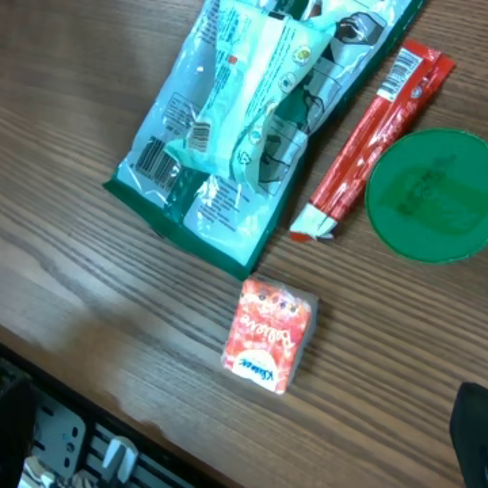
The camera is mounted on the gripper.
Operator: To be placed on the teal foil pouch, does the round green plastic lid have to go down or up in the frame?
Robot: up
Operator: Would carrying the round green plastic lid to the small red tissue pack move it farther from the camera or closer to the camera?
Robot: farther
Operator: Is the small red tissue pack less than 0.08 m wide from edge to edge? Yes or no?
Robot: Yes.
